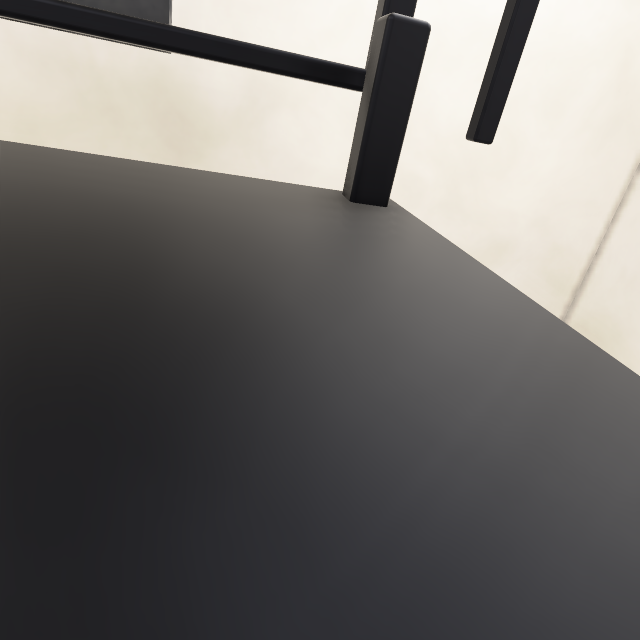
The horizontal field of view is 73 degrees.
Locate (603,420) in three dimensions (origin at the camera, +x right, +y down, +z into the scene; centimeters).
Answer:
(17.3, 6.1, 26.5)

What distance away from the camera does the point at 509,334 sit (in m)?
0.36

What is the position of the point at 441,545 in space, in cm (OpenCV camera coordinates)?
(4.6, 8.6, 16.6)

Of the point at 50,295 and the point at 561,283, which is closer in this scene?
the point at 50,295

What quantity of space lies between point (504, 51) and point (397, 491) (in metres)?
1.01

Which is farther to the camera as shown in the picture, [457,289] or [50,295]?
[457,289]

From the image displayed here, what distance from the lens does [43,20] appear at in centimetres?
70.7

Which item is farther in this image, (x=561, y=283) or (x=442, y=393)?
(x=561, y=283)

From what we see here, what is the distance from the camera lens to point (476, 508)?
18.5 centimetres

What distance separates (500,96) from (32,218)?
931mm

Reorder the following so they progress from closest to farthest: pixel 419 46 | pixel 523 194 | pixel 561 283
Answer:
pixel 419 46, pixel 523 194, pixel 561 283

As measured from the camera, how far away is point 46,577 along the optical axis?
0.13 metres

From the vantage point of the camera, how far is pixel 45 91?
1.23m

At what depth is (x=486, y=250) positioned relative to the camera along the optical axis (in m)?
1.74

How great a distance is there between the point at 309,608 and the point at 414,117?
1551 mm

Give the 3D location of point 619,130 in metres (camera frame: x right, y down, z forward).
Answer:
(1.107, -0.700, 1.605)

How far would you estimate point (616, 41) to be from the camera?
145.4 cm

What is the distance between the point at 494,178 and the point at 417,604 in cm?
169.8

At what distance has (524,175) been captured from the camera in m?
1.62

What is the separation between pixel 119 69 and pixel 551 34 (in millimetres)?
1346

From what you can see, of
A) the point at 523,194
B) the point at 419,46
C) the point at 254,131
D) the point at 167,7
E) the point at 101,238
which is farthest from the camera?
the point at 523,194

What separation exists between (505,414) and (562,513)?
0.07 meters

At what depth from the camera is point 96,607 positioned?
0.13m
